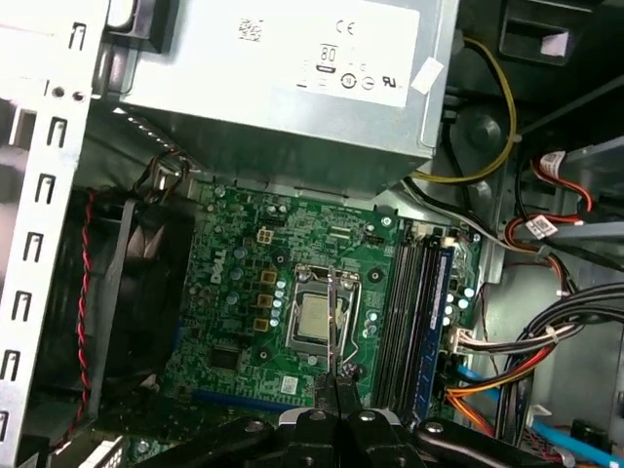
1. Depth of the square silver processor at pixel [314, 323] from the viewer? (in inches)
Roughly 11.6 inches.
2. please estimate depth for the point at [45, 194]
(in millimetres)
Roughly 143 millimetres.
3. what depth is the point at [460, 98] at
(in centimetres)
Roughly 31.6 centimetres.
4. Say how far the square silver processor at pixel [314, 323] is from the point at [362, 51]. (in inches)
Roughly 7.7 inches.
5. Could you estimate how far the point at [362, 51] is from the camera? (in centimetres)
Roughly 16.2 centimetres.
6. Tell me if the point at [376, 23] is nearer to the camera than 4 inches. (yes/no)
No.
